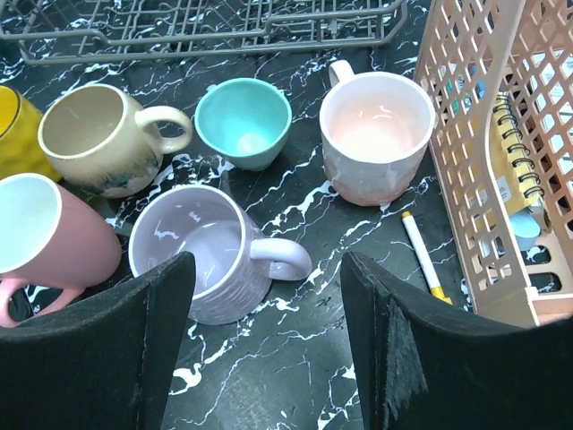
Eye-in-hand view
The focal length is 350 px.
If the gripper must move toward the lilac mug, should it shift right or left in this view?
left

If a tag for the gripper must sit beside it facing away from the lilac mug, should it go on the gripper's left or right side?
right

